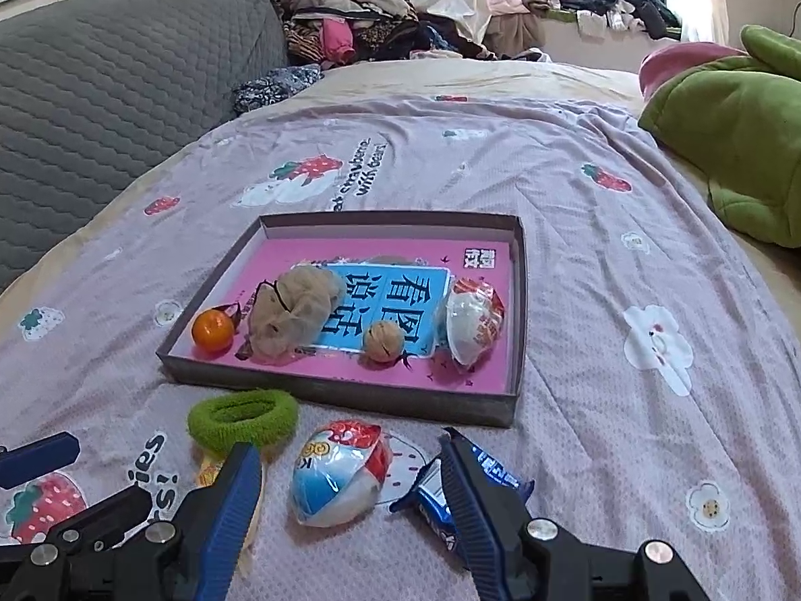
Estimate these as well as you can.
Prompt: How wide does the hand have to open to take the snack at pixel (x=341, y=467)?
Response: 2 in.

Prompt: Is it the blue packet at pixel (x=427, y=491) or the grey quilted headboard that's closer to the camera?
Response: The blue packet.

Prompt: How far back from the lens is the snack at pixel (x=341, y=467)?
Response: 8 in.

